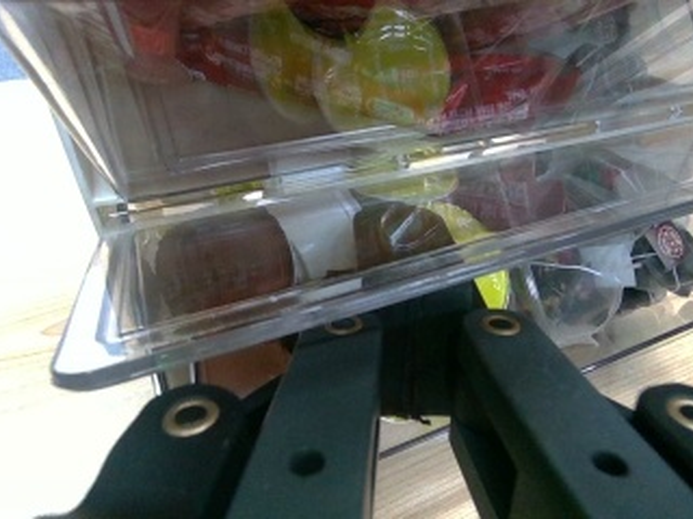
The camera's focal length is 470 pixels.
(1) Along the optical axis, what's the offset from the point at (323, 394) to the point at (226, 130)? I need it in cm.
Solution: The front-to-back separation from the point at (323, 394) back to the point at (226, 130) is 7.3 centimetres.
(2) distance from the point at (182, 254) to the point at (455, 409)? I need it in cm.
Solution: Measured point to point, the point at (182, 254) and the point at (455, 409) are 9.8 centimetres apart.
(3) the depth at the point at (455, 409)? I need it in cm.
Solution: From the lens, the point at (455, 409) is about 8.2 centimetres away.
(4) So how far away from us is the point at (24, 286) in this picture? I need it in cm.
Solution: The estimated depth of the point at (24, 286) from the camera is 24.0 centimetres.
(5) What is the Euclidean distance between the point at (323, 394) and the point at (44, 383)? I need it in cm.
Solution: The point at (323, 394) and the point at (44, 383) are 20.5 centimetres apart.
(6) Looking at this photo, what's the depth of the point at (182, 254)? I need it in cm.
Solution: The distance between the camera and the point at (182, 254) comes out to 14.5 centimetres.
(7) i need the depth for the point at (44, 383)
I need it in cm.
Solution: The estimated depth of the point at (44, 383) from the camera is 21.5 centimetres.
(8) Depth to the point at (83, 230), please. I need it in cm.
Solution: The photo places the point at (83, 230) at a depth of 26.3 centimetres.
